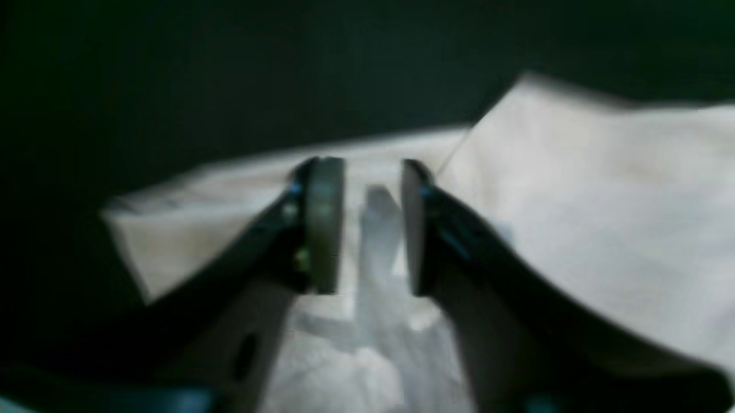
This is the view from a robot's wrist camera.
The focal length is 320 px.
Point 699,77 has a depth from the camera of 137 millimeters.
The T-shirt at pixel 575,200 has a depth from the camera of 148 millimeters.
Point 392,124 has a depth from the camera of 178 millimeters.
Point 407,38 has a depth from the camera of 166 millimeters.
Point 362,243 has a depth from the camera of 184 millimeters.
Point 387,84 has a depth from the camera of 175 millimeters.
